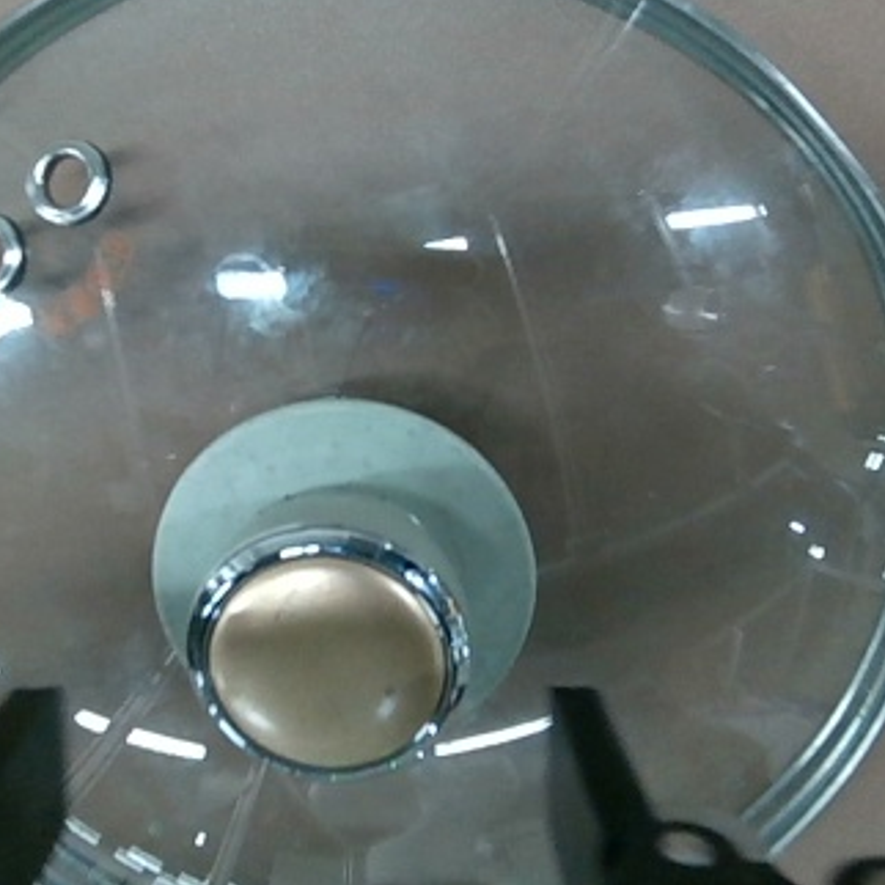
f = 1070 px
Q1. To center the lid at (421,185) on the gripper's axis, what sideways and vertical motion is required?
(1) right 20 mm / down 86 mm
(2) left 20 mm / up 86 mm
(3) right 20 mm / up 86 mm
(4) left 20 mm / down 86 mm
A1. 3

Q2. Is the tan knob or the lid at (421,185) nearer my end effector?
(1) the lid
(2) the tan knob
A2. 2

